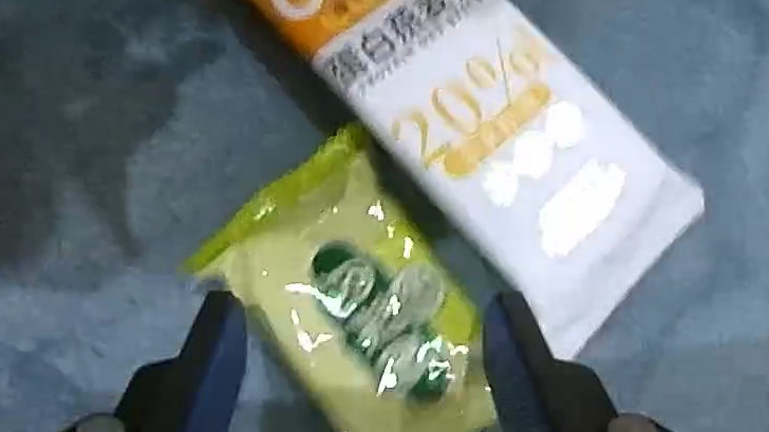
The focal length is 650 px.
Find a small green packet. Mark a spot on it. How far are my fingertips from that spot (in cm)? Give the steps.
Where the fingertips would meet: at (367, 315), depth ≈ 12.9 cm
Small green packet: at (340, 281), depth ≈ 12.9 cm
Ahead = object depth − fingertip depth = 12.9 − 12.9 = 0.0 cm
Right of the fingertips ≈ -0.5 cm
Down from the fingertips ≈ -0.7 cm
Distance = √(ahead² + right² + down²) = √(0.0² + (-0.5)² + (-0.7)²) = 0.9 cm
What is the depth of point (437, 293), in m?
0.128
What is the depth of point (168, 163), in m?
0.154
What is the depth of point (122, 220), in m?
0.151
